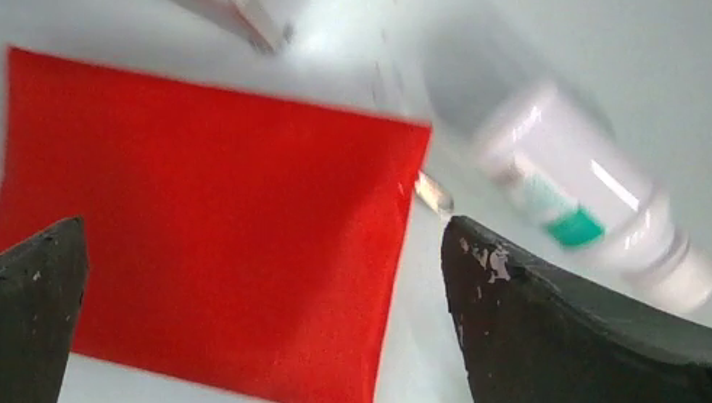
**Question:** What's the camera's distance to the flat red pouch at (206, 223), in meters? Roughly is fine. Digits only.
**Answer:** 0.28

**Question:** What's nearer the camera in this picture, pixel (21, 323) or pixel (373, 241)?
**Answer:** pixel (21, 323)

**Question:** Check whether pixel (519, 222) lies at a greater depth than pixel (572, 308).
**Answer:** yes

**Question:** I want to know how far pixel (113, 213) is from the camera. In meters, please. Roughly is fine. Digits only.
**Answer:** 0.28

**Question:** what depth is pixel (295, 184) at
In meters, please. Roughly is fine. Digits only.
**Answer:** 0.28

